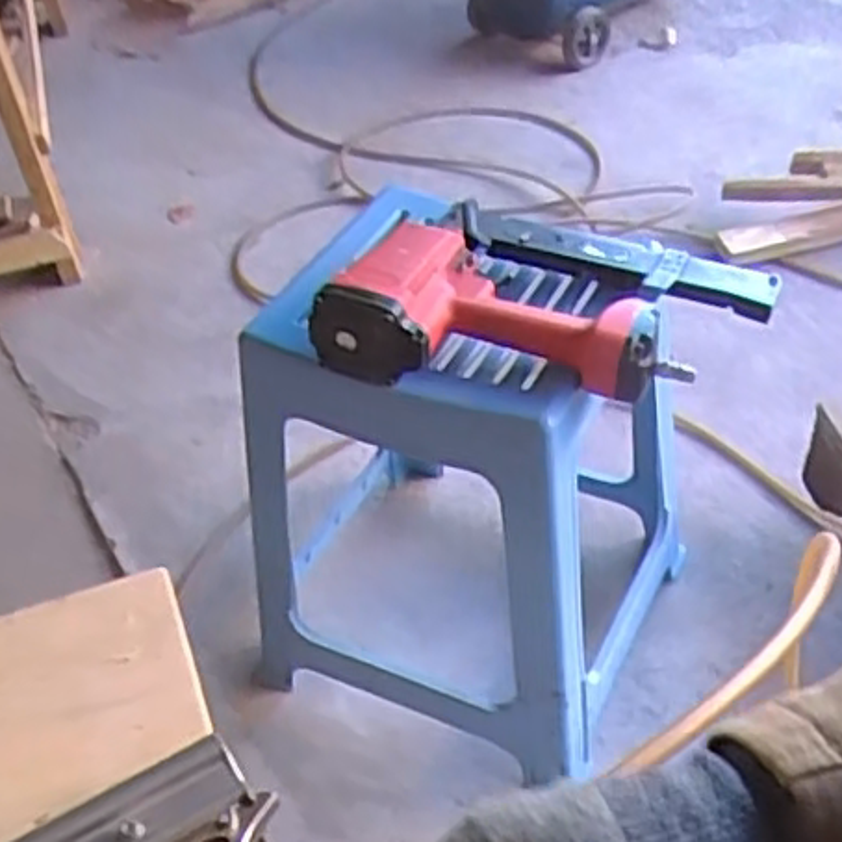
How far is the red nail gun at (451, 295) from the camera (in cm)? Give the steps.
Opposite edges: (323, 286), (770, 318)
Actual size ~ 35.9 cm
Apparent size = sqrt((770 - 323)**2 + (318 - 286)**2) = 448 px
Focal length ~ 1100 px
Depth = focal length * actual size / apparent size = 1100 * 35.9 / 448 = 88.1 cm
